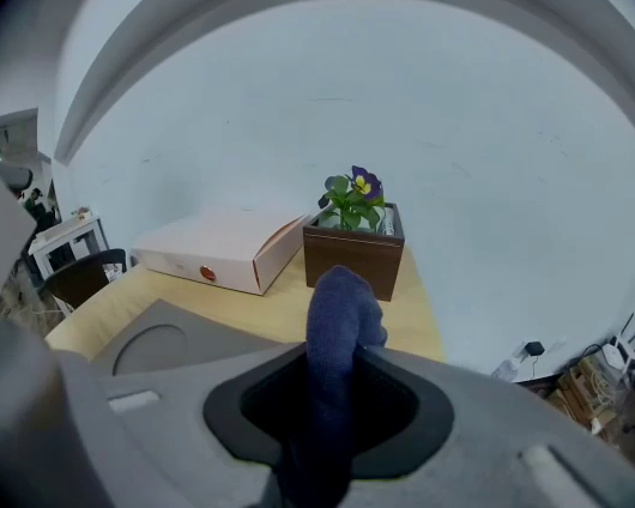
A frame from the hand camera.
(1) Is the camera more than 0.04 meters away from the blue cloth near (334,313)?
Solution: Yes.
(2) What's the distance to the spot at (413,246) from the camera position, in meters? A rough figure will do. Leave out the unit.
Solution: 0.38
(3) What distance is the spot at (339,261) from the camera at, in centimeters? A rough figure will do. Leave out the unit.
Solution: 23
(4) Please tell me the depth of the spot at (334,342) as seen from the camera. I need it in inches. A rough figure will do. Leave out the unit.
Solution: 3
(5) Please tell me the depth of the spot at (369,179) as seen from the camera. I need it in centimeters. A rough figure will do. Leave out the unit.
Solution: 20
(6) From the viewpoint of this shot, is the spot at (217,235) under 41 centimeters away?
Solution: Yes.
